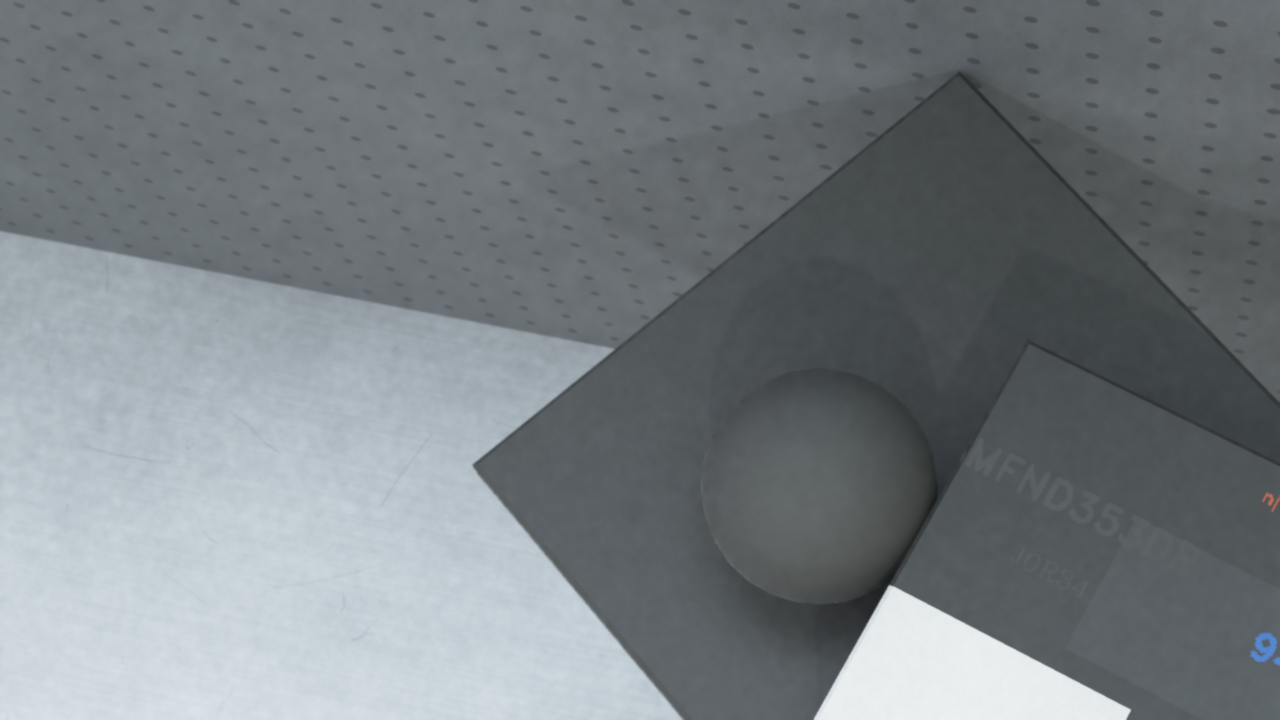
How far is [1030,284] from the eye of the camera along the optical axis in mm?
557

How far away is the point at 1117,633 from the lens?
507 millimetres

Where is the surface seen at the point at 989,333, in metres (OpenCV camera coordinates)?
(0.062, -0.005, 0.555)

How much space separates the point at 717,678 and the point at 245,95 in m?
0.204

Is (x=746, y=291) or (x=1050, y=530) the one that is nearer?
(x=1050, y=530)

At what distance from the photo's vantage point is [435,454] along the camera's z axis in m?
0.787

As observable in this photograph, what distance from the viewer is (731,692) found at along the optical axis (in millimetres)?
540

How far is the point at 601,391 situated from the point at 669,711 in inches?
8.37

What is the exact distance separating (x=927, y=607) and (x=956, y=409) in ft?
0.168

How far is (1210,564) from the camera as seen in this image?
20.01 inches

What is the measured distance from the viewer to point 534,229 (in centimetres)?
71.8

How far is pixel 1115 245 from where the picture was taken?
1.829 ft

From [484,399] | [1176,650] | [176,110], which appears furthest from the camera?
[484,399]

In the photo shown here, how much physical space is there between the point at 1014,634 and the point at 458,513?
293mm

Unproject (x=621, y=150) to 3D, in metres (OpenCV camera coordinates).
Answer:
(-0.004, -0.044, 0.656)

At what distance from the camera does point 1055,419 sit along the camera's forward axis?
1.705 feet

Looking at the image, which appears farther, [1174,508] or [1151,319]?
[1151,319]

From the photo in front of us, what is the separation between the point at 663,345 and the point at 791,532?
63 mm

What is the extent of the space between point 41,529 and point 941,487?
1.056 feet

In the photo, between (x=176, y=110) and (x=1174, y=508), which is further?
(x=176, y=110)

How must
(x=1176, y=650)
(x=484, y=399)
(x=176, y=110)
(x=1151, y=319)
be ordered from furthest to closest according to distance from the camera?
(x=484, y=399)
(x=176, y=110)
(x=1151, y=319)
(x=1176, y=650)

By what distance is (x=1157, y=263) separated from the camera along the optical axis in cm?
64.3

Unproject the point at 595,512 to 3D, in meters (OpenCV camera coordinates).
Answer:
(-0.008, 0.027, 0.554)
